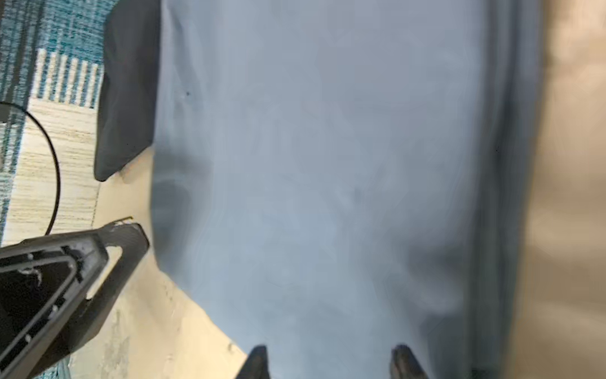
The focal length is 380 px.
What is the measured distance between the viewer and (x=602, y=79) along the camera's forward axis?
0.281 ft

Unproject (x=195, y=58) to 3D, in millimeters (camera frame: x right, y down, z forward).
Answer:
(-61, -71, 217)

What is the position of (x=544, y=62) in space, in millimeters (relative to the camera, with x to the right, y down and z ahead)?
(65, -32, 95)

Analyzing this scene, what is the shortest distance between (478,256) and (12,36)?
0.690 meters

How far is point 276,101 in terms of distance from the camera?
153 mm

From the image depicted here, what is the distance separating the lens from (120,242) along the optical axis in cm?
21.2

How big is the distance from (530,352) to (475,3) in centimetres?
8.7

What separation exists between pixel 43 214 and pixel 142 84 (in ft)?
1.299

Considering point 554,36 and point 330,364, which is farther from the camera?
point 330,364

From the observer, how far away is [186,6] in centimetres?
22.4

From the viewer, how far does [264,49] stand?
0.529 ft

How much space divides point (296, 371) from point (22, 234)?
2.063 ft

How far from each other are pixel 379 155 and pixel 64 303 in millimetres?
168

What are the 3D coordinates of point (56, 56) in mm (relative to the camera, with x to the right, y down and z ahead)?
(-376, -194, 592)

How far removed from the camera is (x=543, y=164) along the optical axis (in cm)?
9.6

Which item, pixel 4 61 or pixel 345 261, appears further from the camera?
pixel 4 61

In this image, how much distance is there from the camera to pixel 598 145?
8.7cm

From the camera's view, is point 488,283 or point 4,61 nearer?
point 488,283

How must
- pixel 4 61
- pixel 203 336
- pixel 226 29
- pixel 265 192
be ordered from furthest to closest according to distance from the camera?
1. pixel 4 61
2. pixel 203 336
3. pixel 226 29
4. pixel 265 192

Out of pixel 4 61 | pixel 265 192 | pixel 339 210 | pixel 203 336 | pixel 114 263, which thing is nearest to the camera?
pixel 339 210

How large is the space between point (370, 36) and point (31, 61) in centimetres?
64.1

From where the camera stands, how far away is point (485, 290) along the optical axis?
10.0cm

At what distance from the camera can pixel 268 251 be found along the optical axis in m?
0.160
